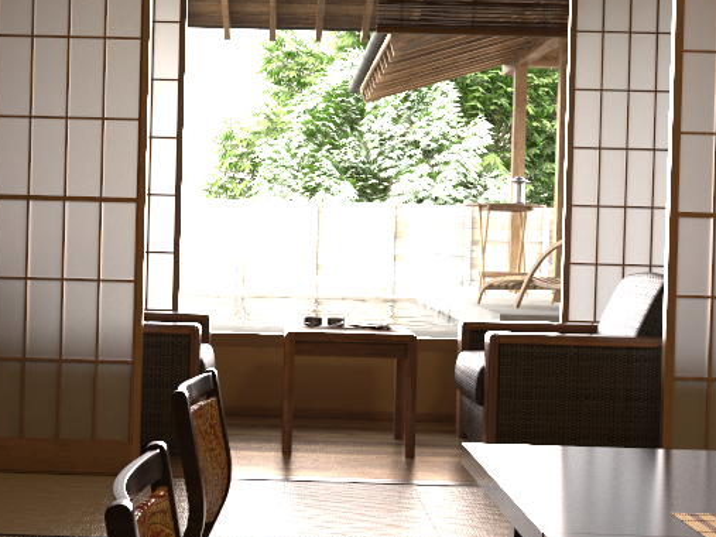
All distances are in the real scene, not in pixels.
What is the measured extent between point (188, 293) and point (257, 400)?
5491 mm

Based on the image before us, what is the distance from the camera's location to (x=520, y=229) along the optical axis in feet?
34.3

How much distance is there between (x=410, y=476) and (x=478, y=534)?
909 mm

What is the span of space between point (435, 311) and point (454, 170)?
760 cm

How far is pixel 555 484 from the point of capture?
2.75 m

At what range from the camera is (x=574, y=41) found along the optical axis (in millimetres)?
6267

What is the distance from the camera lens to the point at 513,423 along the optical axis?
4.94m

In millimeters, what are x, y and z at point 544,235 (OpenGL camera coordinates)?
(1806, 325, -12412)

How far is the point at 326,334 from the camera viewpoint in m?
5.10

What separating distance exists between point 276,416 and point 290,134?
12.8 meters

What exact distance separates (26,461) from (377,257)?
802cm

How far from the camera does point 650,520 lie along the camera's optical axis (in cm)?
242

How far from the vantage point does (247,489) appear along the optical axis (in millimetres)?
4342

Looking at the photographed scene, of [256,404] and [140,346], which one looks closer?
[140,346]

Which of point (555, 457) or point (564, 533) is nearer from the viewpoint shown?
point (564, 533)

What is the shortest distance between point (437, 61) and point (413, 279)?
324 centimetres

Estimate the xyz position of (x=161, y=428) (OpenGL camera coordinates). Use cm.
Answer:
(-77, -63, -486)

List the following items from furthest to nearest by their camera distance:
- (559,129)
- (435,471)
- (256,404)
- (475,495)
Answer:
(559,129), (256,404), (435,471), (475,495)

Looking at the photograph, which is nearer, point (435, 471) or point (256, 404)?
point (435, 471)

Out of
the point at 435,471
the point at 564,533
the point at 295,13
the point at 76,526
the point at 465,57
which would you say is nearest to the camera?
the point at 564,533

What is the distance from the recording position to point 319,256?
485 inches

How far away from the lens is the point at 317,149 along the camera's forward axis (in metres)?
17.0

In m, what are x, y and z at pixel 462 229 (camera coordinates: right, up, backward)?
(1.01, 0.38, -12.39)
